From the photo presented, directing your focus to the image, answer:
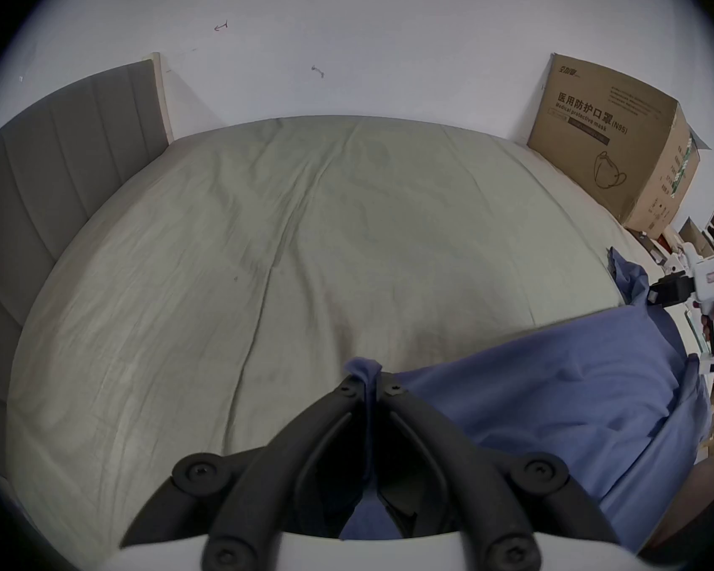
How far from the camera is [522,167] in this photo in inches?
20.14

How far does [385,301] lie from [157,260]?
0.27 meters

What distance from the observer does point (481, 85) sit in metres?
0.61

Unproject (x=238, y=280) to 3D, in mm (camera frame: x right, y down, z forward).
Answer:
(-114, -4, 213)

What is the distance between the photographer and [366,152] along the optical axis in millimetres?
432

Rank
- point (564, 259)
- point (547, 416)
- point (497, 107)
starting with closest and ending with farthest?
point (547, 416) → point (564, 259) → point (497, 107)

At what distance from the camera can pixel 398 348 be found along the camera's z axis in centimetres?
17.8

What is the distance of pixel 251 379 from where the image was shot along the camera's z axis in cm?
15.6

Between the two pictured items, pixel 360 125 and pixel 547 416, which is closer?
pixel 547 416

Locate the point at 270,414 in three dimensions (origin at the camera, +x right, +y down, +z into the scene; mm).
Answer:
(-59, 88, 142)

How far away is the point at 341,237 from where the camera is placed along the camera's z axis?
10.10 inches

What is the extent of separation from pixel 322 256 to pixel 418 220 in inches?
5.17

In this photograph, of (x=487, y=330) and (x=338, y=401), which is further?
(x=487, y=330)

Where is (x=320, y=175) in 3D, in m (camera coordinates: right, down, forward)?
(-0.060, -0.174, 0.353)

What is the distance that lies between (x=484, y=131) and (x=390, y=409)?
108.3cm

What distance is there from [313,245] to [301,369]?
0.432ft

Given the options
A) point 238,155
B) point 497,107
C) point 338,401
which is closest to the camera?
point 338,401

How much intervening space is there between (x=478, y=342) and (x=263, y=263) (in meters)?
0.21

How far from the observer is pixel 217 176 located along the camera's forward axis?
1.182 feet

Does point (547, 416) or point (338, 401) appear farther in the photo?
point (547, 416)

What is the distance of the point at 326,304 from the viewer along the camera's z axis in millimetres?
201

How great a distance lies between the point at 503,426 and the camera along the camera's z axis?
0.14 metres

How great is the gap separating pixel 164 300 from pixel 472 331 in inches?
11.66
